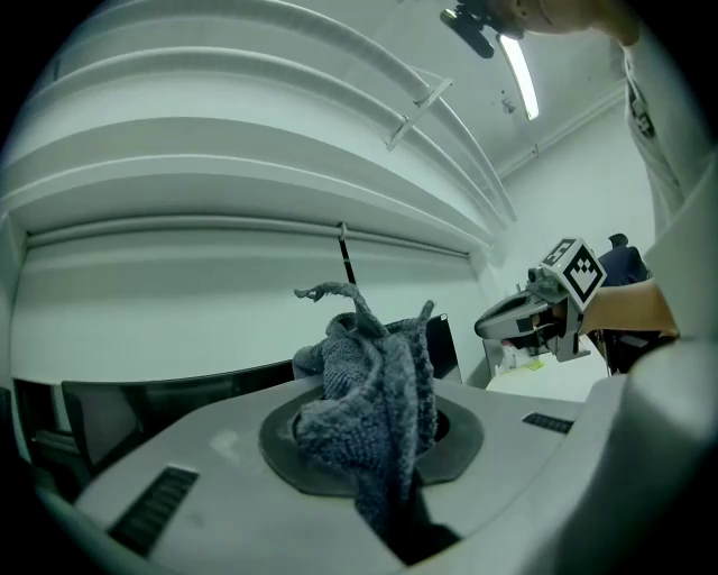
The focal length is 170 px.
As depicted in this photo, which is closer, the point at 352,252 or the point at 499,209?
the point at 352,252

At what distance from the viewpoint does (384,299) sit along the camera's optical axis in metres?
0.848

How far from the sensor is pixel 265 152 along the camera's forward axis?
0.518 meters

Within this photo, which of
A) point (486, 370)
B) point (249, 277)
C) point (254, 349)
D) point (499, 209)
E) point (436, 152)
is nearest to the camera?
point (254, 349)

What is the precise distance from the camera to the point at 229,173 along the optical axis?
40.6 centimetres

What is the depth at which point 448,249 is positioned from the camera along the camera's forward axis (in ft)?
4.978

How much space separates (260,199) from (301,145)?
28.5 centimetres

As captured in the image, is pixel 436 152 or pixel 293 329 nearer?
pixel 293 329

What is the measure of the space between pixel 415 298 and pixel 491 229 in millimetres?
2146

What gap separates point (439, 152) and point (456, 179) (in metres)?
0.303

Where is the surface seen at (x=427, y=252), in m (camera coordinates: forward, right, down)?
(1.298, 0.541, -0.278)

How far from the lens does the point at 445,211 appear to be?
1263 millimetres

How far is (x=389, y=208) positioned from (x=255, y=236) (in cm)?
64.3

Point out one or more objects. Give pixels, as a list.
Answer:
- cloth (375, 392)

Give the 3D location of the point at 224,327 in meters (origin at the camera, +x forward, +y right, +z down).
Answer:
(0.441, -0.425, 0.128)

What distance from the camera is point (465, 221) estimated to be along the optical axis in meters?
1.472

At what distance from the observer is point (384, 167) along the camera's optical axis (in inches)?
30.71

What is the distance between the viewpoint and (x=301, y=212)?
2.221ft
